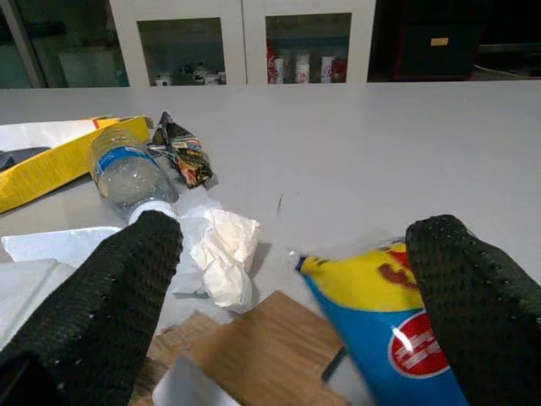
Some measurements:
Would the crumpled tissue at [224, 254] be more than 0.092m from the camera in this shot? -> yes
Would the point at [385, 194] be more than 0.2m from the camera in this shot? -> yes
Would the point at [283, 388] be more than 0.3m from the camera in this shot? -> no
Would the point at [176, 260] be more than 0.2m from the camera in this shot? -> no
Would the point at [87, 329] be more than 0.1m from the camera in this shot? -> no
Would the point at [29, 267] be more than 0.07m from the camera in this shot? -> yes
